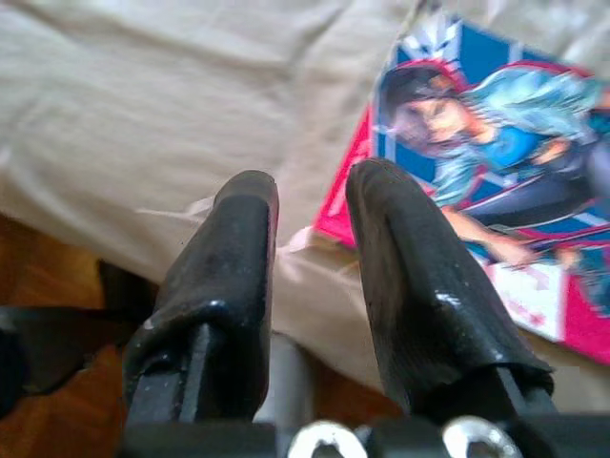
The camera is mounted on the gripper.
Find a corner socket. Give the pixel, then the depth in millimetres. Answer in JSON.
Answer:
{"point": null, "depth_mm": null}
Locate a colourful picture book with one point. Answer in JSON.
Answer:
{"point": [496, 182]}
